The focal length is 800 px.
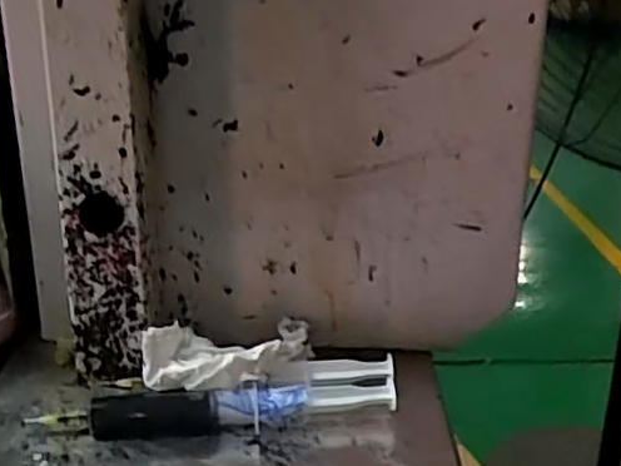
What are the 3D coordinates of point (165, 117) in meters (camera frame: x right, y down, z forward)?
(-0.074, -0.060, 0.408)

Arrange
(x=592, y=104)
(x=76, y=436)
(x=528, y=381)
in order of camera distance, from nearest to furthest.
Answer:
(x=76, y=436) → (x=592, y=104) → (x=528, y=381)

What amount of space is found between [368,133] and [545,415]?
6.251 ft

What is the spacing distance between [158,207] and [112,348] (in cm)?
7.9

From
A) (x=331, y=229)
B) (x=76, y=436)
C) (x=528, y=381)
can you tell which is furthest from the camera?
(x=528, y=381)

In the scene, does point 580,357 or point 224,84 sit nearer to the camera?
point 224,84

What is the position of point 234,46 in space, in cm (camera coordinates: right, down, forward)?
(-3.8, -9.4, 40.1)

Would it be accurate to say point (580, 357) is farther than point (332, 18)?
Yes

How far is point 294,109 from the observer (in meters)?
0.411

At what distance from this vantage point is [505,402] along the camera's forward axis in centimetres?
209.6

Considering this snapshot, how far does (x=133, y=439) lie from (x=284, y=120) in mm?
175

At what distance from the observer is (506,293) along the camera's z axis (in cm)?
44.3

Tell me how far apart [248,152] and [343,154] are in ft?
0.163

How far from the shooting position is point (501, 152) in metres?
0.417

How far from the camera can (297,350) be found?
0.410 m

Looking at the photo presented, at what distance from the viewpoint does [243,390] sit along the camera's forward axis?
1.277ft

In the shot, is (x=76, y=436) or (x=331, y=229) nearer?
(x=76, y=436)

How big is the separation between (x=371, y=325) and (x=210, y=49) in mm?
177

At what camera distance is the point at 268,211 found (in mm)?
431

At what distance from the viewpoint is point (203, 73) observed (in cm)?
40.3

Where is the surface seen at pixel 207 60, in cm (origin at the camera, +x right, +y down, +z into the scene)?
(-5.2, -8.7, 40.1)

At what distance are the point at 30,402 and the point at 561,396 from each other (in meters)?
1.922

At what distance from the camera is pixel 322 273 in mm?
446
